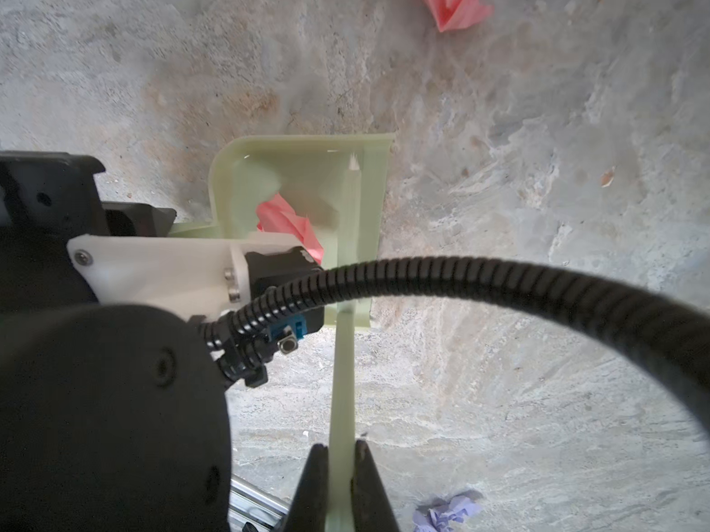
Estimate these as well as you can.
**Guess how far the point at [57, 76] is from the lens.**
0.195 m

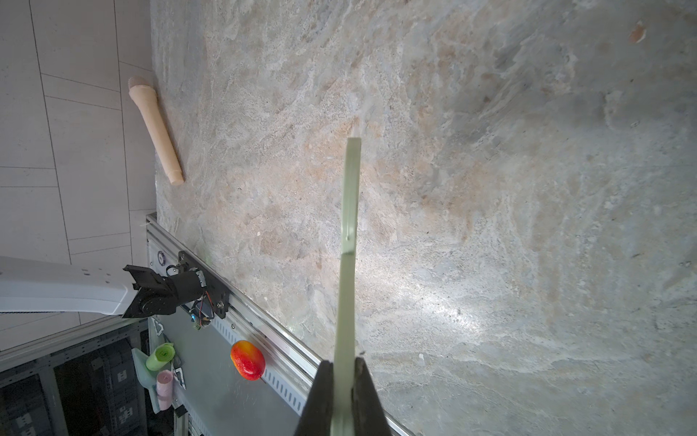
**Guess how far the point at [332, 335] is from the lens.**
0.364 m

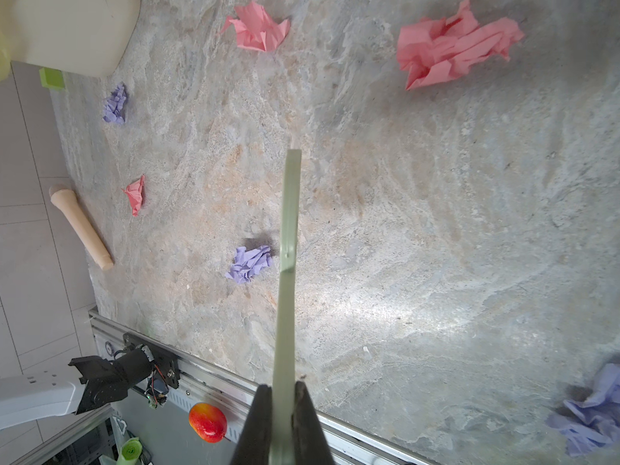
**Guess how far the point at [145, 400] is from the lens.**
0.566 m

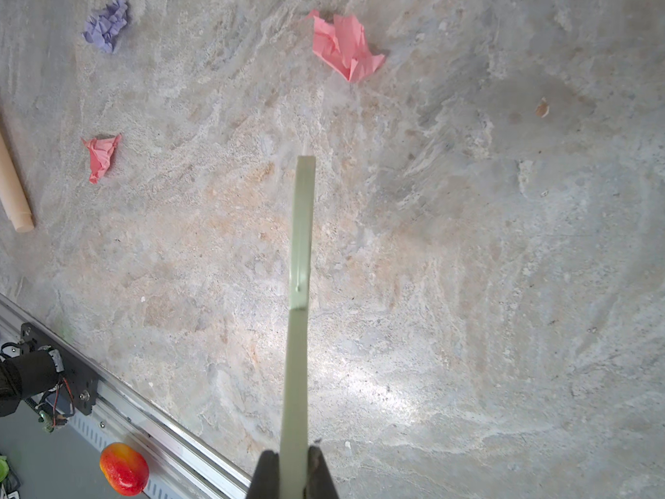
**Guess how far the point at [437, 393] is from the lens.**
0.288 m

